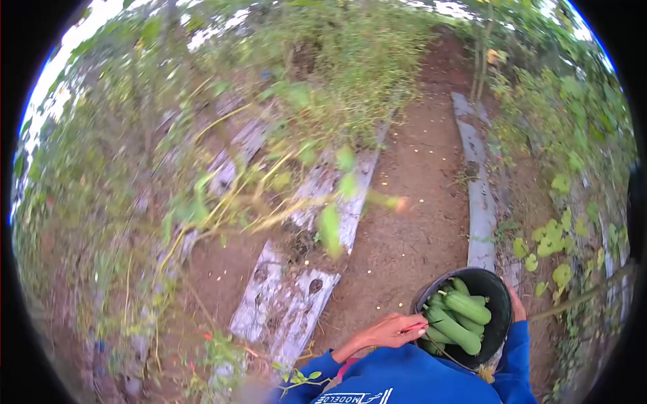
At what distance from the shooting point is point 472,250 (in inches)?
50.72

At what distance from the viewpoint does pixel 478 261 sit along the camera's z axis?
1.21 meters

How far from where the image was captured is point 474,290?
543 millimetres

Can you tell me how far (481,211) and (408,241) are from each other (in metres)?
0.72

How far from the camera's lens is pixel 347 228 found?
1.50 m

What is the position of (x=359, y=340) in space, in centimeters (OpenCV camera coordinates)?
(6.5, 26.5, 35.9)

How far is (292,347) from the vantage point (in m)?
1.09

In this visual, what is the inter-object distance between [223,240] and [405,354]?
165.1 centimetres

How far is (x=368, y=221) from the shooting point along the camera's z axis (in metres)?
1.63

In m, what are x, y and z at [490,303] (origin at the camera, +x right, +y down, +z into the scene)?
(0.523, 0.299, 0.463)

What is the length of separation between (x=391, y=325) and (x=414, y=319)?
53mm

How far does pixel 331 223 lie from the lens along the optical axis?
5.052ft

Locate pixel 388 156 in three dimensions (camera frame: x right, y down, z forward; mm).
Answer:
(597, -538, 1942)

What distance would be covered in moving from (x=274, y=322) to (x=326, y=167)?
1345 mm

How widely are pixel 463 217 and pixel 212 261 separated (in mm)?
2259

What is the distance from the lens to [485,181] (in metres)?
1.62

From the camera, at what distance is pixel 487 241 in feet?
4.24
